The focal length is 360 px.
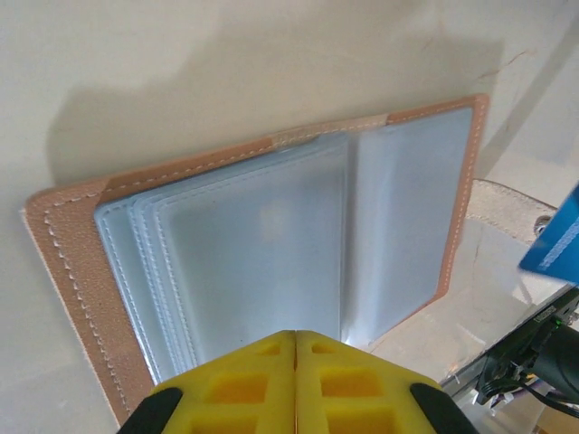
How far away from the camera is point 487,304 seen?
260mm

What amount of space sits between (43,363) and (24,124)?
5.9 cm

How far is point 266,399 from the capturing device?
6.1 cm

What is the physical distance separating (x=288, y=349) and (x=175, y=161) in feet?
0.17

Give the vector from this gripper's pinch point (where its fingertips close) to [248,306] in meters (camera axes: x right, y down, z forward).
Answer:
(-0.014, -0.007, 0.014)

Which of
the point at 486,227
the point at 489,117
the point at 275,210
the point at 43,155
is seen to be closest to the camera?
the point at 43,155

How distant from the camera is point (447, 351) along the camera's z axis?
25.1cm

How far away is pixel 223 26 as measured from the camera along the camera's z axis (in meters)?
0.08

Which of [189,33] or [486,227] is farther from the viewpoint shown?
[486,227]

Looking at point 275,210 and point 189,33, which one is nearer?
point 189,33

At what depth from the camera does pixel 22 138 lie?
0.07m

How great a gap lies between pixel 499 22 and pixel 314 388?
0.15 metres

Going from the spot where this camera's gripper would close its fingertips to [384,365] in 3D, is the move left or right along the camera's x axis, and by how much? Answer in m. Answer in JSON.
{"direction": "right", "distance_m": 0.017}

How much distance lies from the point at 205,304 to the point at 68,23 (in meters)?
0.07

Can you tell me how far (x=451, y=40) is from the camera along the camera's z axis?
127 millimetres

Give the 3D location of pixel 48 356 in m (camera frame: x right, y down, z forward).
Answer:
(-0.060, 0.035, 0.087)

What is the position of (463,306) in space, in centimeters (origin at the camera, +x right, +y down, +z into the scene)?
(11.6, 6.0, 23.5)

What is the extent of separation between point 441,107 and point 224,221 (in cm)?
9.8

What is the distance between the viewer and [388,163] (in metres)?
0.12

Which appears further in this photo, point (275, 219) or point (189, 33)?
point (275, 219)

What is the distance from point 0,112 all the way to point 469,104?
15.1 cm

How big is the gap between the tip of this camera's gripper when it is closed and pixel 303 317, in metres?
0.03

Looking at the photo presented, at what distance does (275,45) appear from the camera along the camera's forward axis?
3.55 inches

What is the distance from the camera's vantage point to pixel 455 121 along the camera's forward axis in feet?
0.43

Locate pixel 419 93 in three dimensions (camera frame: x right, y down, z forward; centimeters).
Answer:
(4.7, -4.4, 12.8)

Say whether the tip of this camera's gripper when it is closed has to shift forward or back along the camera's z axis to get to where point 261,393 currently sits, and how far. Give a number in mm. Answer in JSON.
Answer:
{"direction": "back", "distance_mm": 22}

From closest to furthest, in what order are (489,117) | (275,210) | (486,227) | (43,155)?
(43,155)
(275,210)
(489,117)
(486,227)
